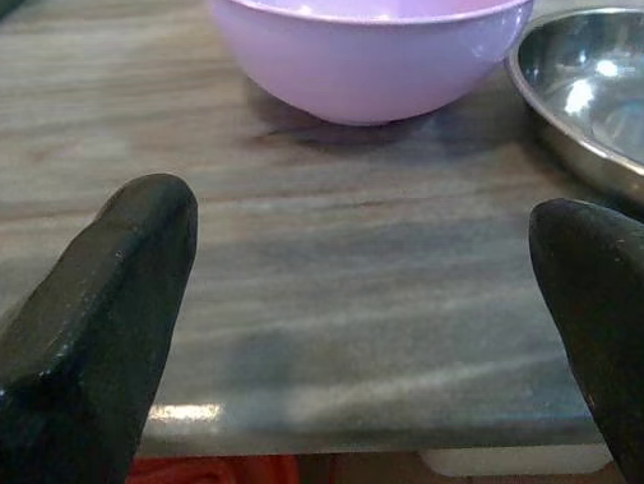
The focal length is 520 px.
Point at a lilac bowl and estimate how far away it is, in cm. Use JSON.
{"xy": [352, 40], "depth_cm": 16.4}
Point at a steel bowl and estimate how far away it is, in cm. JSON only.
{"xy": [630, 88], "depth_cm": 23.9}
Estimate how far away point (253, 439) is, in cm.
13.4
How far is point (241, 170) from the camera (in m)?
0.207
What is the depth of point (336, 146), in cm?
21.9
